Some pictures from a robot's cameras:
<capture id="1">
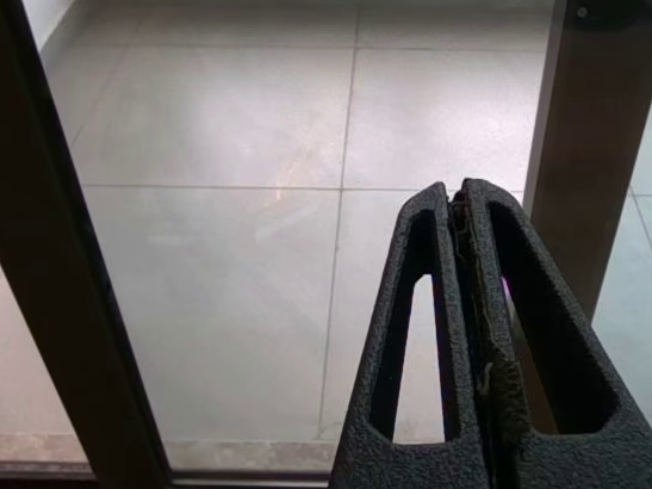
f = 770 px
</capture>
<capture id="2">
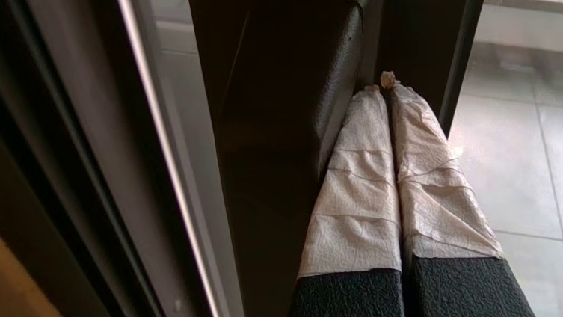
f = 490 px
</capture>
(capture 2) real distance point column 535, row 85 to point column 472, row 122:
33.0 cm
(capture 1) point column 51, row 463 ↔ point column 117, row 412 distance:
30.9 cm
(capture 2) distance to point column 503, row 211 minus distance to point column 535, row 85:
-32.6 cm
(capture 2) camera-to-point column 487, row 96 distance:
163.1 cm
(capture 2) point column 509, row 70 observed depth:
171.3 cm
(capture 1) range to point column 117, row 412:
87.9 cm
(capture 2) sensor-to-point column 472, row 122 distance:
155.6 cm
